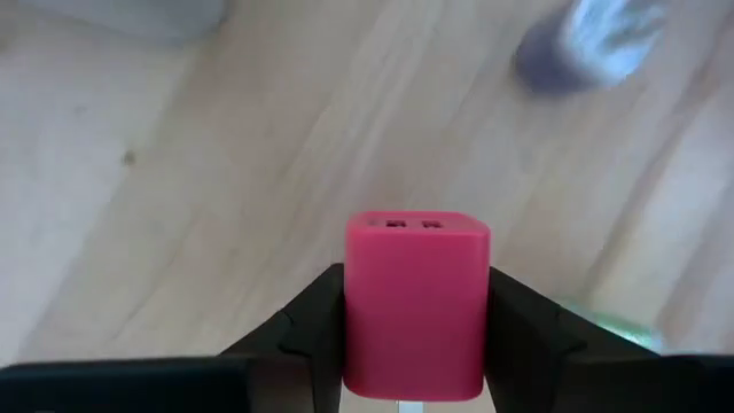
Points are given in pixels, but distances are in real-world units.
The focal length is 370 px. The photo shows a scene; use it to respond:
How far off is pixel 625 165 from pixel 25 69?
24.0cm

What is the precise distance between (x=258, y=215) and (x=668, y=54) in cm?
20.2

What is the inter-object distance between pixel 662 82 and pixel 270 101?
182mm

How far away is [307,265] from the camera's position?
14.5 centimetres

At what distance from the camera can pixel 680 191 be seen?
182 mm

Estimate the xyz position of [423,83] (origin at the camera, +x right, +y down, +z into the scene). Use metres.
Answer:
(0.022, -0.051, 0.150)

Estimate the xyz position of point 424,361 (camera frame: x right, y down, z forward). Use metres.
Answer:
(0.012, 0.033, 0.080)

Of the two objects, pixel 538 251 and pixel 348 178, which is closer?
pixel 348 178

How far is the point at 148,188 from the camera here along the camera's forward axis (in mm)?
130

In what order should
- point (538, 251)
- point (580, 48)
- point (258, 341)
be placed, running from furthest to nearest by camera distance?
point (538, 251), point (580, 48), point (258, 341)

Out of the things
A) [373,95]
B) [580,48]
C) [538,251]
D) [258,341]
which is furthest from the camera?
[538,251]

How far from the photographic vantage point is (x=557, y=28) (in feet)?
0.418

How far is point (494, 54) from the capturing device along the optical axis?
15.6 centimetres

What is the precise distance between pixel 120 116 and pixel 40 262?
0.184 ft

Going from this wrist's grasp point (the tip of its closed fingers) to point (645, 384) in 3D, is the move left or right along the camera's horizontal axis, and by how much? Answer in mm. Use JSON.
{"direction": "right", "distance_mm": 22}

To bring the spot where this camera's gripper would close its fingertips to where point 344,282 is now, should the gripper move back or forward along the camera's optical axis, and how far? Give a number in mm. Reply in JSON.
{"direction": "back", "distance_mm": 26}

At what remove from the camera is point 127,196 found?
0.129 m

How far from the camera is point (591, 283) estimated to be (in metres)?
0.175

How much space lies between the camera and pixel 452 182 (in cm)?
15.5

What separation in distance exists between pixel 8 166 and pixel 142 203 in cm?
4.1

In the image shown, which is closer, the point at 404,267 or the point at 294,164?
the point at 404,267

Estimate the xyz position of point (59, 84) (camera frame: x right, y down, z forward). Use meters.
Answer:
(-0.103, -0.042, 0.122)

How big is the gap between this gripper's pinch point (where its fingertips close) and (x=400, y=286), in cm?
3.1

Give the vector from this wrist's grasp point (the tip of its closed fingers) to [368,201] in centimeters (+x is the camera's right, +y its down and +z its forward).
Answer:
(-1.1, -2.3, 3.9)

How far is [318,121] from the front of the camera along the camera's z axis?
5.58 inches

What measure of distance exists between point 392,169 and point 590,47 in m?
0.079
